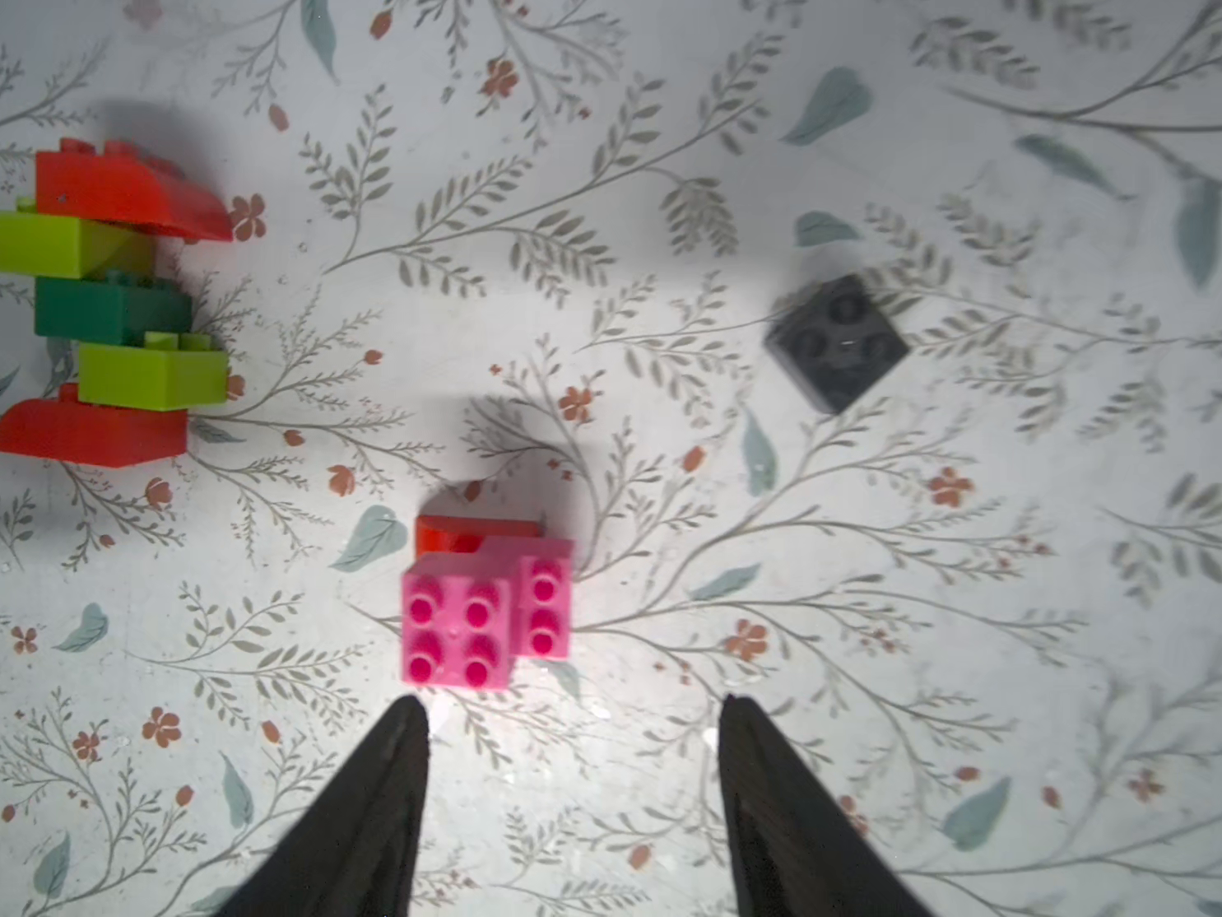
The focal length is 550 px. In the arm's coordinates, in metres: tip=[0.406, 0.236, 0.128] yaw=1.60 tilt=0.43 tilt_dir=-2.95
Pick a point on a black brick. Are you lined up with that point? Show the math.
Black brick: pixel (837, 340)
Where the gripper would land: (607, 542)
Gap right in the image ≈ 0.076 m
Gap up in the image ≈ 0.071 m
Image right, in the arm's axes = (cos(yaw), sin(yaw)) = (cos(1.60), sin(1.60)) = (-0.029, 1.000)
Image up, in the arm's axes = (-sin(yaw), cos(yaw)) = (-1.000, -0.029)
Move = gap right × image right + gap up × image up = 0.076 × (-0.029, 1.000) + 0.071 × (-1.000, -0.029) = (-0.073, 0.074) m
Target = tip + move = (0.406, 0.236) + (-0.073, 0.074) = (0.333, 0.310) m
Distance to move = √((-0.073)² + 0.074²) = 0.104 m
Lined up (within 0.02 m)? 0.104 ≥ 0.02, so no
